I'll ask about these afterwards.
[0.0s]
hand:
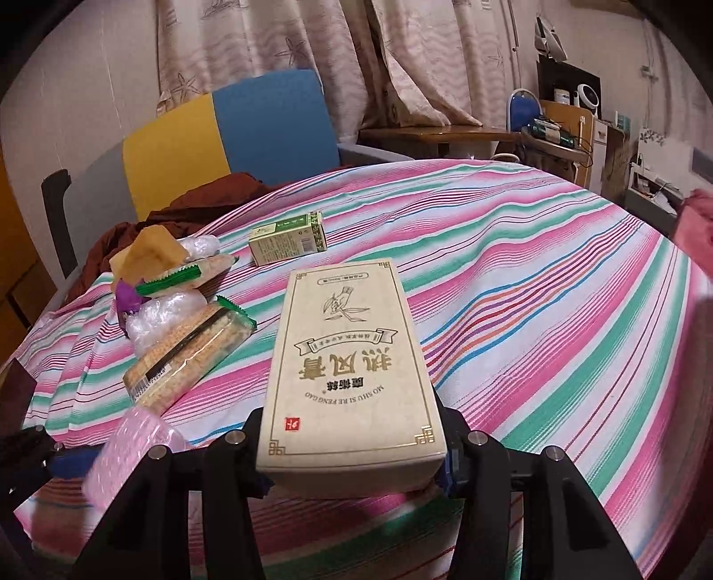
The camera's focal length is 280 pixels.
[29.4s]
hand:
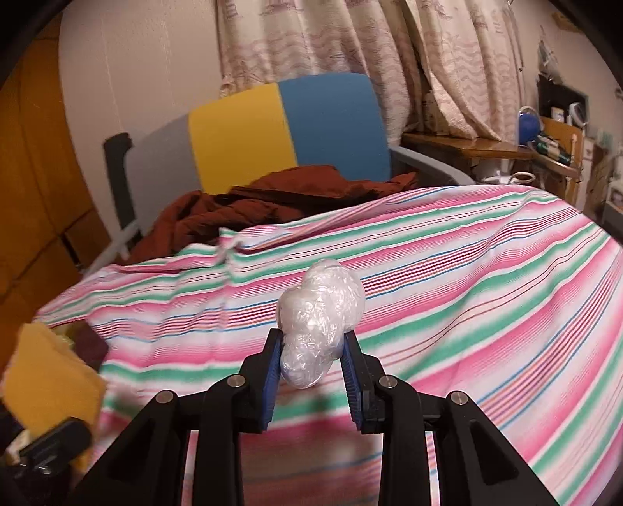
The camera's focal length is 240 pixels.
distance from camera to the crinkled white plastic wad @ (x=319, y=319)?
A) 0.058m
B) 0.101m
B
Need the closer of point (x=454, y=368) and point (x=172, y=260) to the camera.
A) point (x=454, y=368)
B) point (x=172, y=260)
A
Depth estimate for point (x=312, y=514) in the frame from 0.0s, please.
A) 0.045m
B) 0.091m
B
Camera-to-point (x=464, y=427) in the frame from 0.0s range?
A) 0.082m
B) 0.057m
A
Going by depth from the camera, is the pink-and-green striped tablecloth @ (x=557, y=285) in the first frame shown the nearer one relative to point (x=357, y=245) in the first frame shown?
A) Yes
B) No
A
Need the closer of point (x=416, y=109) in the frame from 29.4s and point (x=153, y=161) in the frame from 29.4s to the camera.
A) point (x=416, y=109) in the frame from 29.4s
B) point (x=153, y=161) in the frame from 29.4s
B
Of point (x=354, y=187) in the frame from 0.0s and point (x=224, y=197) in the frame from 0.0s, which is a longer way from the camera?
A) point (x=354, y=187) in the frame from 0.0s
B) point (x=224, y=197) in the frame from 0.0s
B
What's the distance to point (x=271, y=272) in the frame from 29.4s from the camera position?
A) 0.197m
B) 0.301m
B
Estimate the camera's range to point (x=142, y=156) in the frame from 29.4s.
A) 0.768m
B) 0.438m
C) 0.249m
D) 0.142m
A
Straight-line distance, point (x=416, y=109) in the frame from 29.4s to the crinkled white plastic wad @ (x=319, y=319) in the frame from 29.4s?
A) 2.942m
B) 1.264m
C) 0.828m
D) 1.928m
B
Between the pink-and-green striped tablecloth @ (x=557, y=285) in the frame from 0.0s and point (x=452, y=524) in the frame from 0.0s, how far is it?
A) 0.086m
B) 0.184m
B
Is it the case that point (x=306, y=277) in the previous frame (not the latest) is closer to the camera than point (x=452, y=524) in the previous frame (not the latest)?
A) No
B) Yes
A
